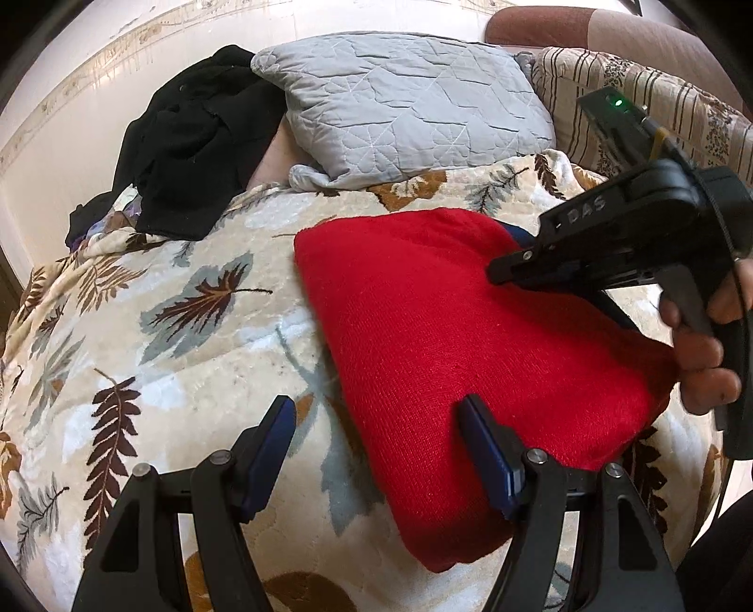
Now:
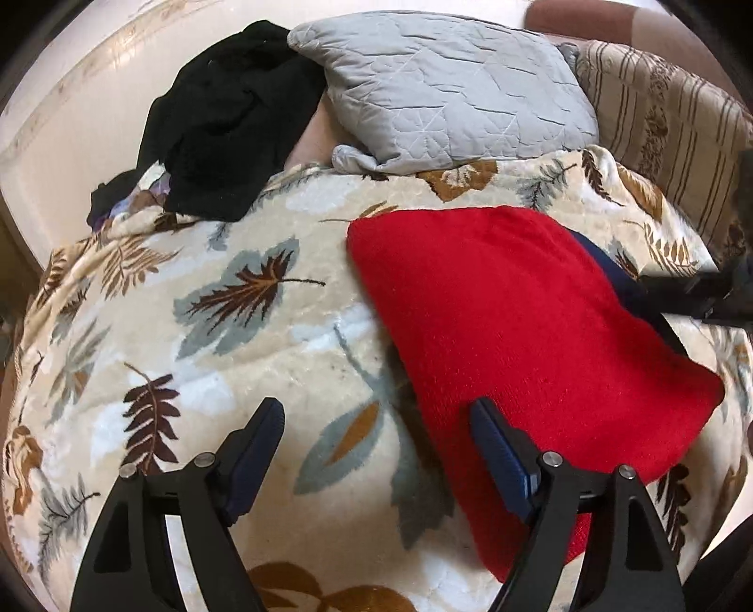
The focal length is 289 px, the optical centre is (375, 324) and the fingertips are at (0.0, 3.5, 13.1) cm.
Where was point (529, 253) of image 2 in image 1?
[458, 250]
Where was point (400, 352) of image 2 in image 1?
[332, 348]
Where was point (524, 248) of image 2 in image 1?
[453, 245]
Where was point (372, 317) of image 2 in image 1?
[312, 318]
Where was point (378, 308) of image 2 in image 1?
[317, 310]
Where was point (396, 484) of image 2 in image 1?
[326, 469]
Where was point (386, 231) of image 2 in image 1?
[325, 239]
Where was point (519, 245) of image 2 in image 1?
[449, 243]
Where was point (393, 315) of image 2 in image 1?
[330, 316]
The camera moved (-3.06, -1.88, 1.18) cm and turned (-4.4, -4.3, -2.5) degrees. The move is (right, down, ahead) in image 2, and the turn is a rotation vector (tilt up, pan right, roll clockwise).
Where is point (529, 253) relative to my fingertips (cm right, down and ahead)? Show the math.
In image 1: (458, 250)
Lens distortion: too large to triangulate
Estimated depth ≈ 18.8 cm
Right of the camera ≈ 11.4 cm
Down from the camera ≈ -5.3 cm
From the fingertips = (right, down, depth) − fingertips = (11.4, -5.3, 18.8) − (0.0, 3.5, 13.1) = (11.4, -8.8, 5.7) cm
Would closing now pinch that exact spot? no
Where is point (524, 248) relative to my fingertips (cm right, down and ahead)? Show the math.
In image 1: (453, 245)
Lens distortion: too large to triangulate
Estimated depth ≈ 19.2 cm
Right of the camera ≈ 11.2 cm
Down from the camera ≈ -5.7 cm
From the fingertips = (right, down, depth) − fingertips = (11.2, -5.7, 19.2) − (0.0, 3.5, 13.1) = (11.2, -9.2, 6.1) cm
Would closing now pinch that exact spot? no
